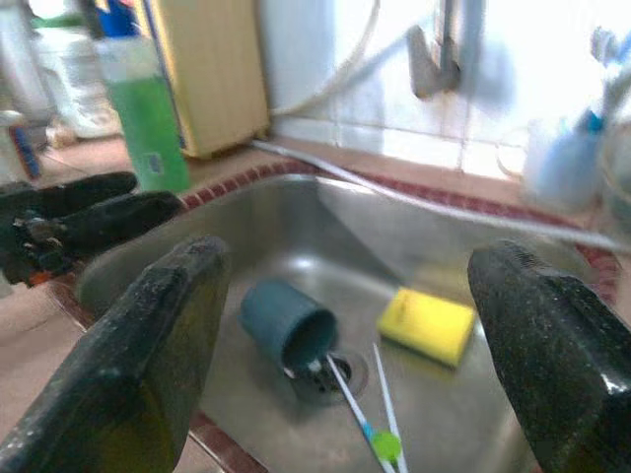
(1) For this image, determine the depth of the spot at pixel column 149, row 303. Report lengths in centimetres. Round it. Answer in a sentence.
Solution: The spot at pixel column 149, row 303 lies at roughly 7 cm from the camera.
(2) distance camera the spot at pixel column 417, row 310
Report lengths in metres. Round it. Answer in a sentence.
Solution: From where the picture was taken, the spot at pixel column 417, row 310 is about 0.46 m away.
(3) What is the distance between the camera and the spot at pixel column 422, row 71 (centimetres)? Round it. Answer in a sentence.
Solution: Relative to the camera, the spot at pixel column 422, row 71 sits at a depth of 39 cm.
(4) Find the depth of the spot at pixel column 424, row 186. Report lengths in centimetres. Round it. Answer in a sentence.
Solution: Along the camera's viewing axis, the spot at pixel column 424, row 186 is 45 cm out.
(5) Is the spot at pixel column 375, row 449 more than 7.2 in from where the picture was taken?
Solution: Yes
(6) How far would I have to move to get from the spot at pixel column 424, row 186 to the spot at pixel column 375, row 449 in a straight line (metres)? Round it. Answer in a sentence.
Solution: Between the spot at pixel column 424, row 186 and the spot at pixel column 375, row 449, the distance is 0.28 m.
